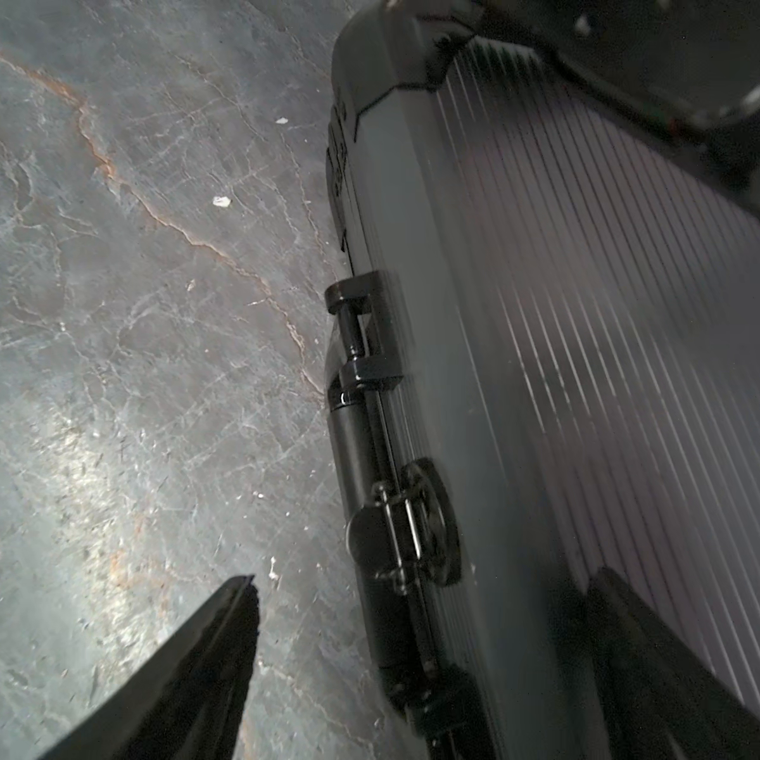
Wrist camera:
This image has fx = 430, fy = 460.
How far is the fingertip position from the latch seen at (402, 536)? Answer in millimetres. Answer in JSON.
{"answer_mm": 22}
